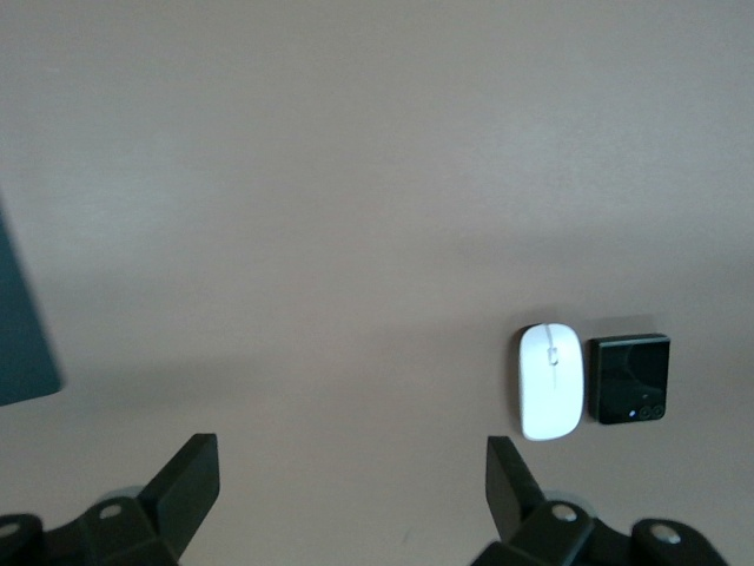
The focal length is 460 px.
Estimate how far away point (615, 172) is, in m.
0.413
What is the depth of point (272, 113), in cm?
37.3
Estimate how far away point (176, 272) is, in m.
0.383
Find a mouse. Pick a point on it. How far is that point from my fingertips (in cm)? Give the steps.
Where the fingertips would meet: at (352, 460), depth ≈ 16.4 cm
Mouse: at (553, 380), depth ≈ 41.1 cm
Forward = object depth - fingertip depth = 41.1 - 16.4 = 24.7 cm
Right of the fingertips ≈ 16.6 cm
Down from the fingertips ≈ 2.1 cm
Distance = √(forward² + right² + down²) = √(24.7² + 16.6² + 2.1²) = 29.8 cm
